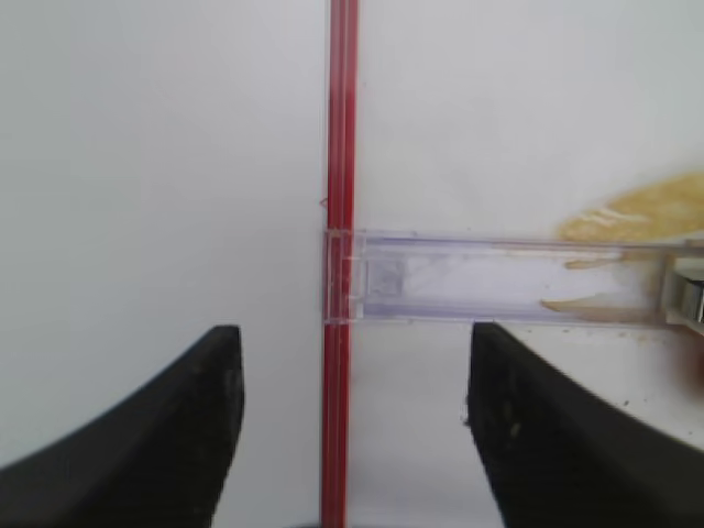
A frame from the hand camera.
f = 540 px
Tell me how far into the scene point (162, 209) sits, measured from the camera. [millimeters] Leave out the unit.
219

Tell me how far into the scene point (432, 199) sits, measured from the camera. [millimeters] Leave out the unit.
214

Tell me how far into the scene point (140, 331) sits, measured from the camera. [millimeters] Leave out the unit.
230

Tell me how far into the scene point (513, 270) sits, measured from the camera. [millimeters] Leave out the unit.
218

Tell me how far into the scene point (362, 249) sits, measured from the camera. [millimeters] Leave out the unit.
219

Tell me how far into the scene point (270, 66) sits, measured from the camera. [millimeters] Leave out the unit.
206

